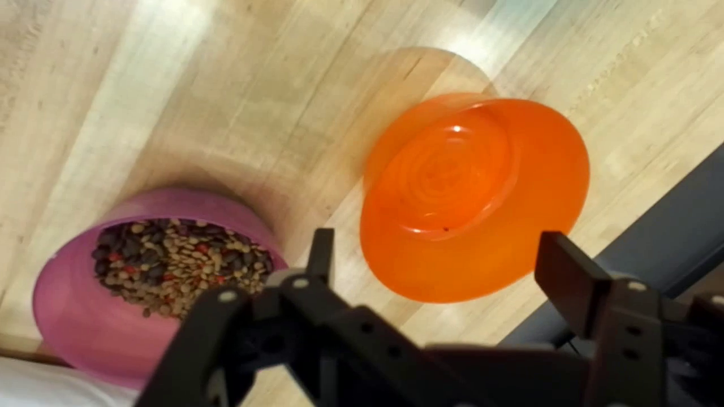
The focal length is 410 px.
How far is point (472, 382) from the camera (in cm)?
8.2
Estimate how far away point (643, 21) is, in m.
0.22
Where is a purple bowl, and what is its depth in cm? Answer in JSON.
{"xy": [90, 317], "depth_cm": 21.8}
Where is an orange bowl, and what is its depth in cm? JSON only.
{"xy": [481, 254], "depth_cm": 26.2}
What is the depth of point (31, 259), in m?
0.23
